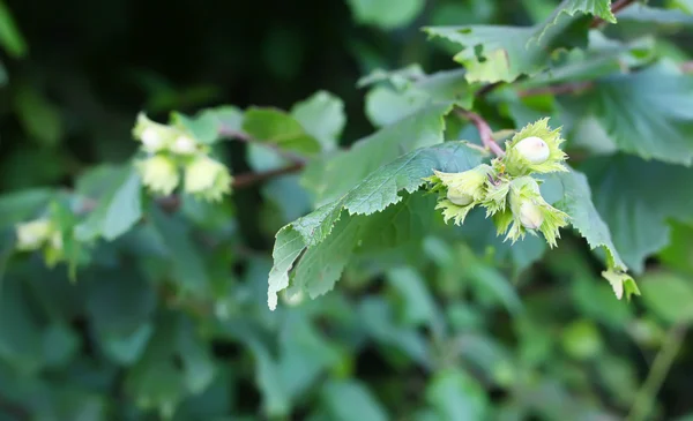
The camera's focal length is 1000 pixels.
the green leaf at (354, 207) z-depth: 0.337 meters.
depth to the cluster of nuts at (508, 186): 0.344 meters.
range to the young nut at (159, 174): 0.478 meters.
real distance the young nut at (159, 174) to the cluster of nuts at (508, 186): 0.197 meters.
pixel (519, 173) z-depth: 0.351 meters.
